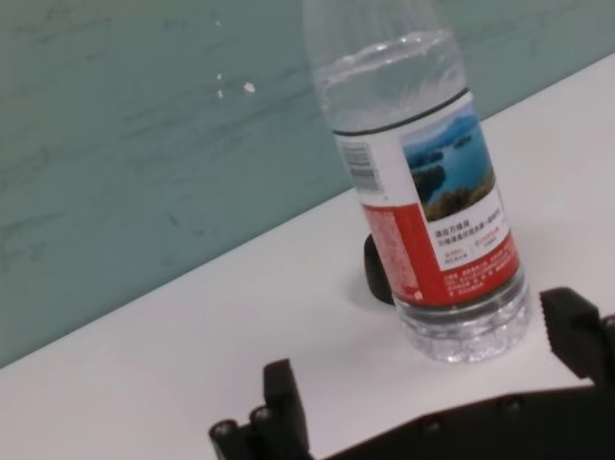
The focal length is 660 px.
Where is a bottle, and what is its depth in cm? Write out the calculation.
Location: (394, 95)
Edge pixels: (346, 167), (480, 128)
Apparent size = sqrt((480 - 346)^2 + (167 - 128)^2) = 140 px
Physical size: about 6.0 cm
Distance = focal length * physical size / apparent size = 660 * 6.0 / 140 = 28.3 cm
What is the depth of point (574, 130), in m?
0.553
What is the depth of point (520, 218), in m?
0.442
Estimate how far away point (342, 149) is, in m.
0.302
